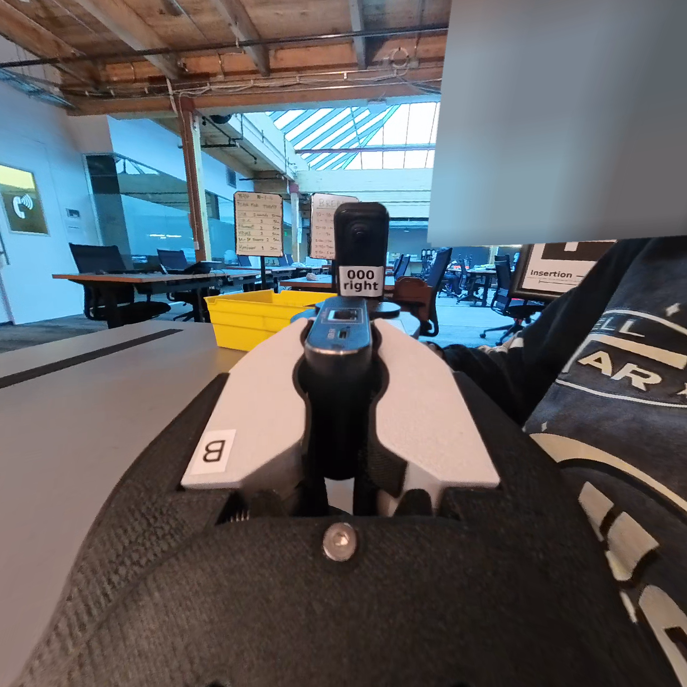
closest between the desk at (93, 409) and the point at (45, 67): desk at (93, 409)
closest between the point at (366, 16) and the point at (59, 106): point at (366, 16)
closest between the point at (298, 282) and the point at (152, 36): point at (298, 282)
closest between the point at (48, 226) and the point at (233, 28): point at (233, 28)
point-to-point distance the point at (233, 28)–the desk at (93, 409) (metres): 4.3
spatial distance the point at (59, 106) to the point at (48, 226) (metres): 1.7
